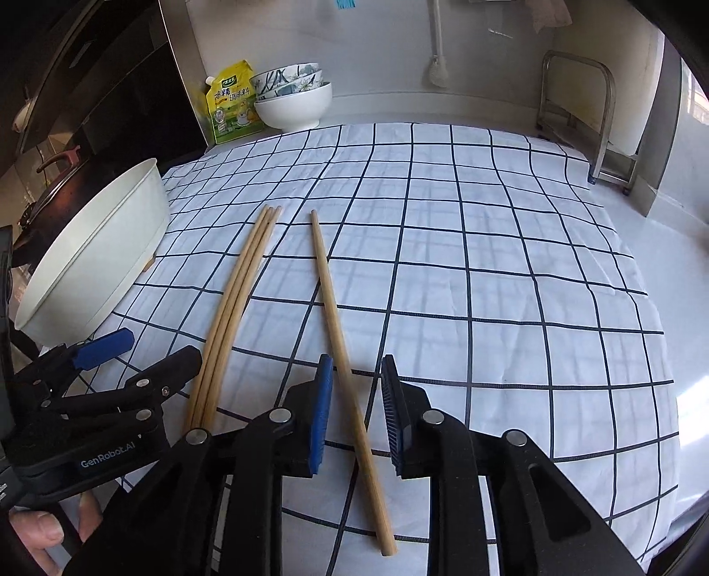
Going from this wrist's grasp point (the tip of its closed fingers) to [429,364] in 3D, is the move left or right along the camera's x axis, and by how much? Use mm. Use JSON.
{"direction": "right", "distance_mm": 36}

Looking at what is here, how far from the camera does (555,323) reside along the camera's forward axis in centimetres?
13.1

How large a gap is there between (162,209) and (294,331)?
234 millimetres

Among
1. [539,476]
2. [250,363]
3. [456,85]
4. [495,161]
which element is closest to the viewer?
[539,476]

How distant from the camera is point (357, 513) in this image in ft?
0.305

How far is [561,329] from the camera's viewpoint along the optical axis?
12.8 cm

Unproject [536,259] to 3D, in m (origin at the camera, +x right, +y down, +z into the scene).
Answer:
(0.128, -0.030, 0.161)

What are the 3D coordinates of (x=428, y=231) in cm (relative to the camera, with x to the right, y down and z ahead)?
(5.4, -5.3, 19.3)

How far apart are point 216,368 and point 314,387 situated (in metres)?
0.085

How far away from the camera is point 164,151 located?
1.505ft

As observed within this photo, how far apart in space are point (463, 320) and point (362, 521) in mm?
116

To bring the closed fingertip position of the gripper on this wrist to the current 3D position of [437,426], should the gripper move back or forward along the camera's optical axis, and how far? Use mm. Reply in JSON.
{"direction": "back", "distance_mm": 58}

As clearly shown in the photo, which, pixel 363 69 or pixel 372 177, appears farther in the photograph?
pixel 363 69

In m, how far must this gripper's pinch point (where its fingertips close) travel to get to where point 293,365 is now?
0.038

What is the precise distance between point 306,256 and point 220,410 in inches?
4.72

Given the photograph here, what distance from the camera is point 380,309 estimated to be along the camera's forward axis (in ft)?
0.517

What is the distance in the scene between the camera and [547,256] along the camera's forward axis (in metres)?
0.161

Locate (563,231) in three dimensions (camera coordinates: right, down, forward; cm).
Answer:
(17.4, -6.0, 17.4)

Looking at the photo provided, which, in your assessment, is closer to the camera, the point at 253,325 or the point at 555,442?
the point at 555,442

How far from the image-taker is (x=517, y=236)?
0.178 m

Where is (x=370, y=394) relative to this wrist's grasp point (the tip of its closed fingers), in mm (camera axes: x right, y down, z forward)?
(6, 8, -1)

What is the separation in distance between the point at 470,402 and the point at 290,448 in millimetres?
89

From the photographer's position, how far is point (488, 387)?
119mm

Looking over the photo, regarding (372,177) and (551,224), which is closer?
(551,224)

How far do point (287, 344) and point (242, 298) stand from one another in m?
0.050

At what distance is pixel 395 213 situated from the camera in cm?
21.1

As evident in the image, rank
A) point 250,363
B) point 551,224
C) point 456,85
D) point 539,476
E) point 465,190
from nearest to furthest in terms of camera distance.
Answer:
1. point 539,476
2. point 250,363
3. point 551,224
4. point 465,190
5. point 456,85
